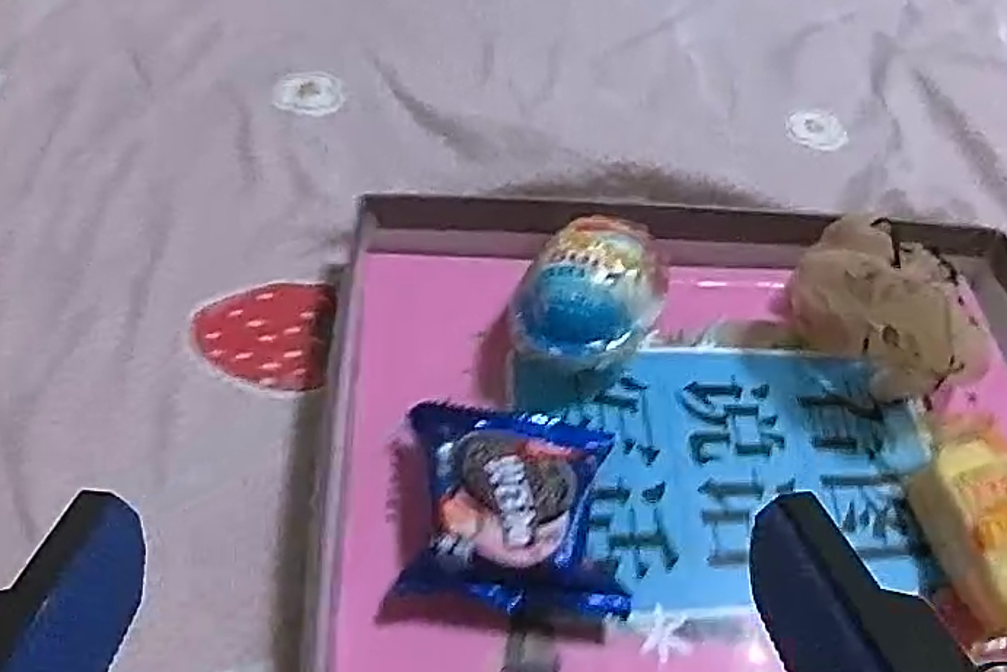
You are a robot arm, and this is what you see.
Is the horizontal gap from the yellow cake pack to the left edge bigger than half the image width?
yes
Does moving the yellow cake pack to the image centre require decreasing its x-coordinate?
yes
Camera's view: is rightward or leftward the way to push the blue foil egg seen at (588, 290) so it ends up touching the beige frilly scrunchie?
rightward
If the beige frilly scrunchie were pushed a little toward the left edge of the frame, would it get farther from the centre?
no
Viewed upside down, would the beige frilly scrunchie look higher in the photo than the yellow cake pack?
no
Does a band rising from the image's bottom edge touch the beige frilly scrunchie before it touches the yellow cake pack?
no
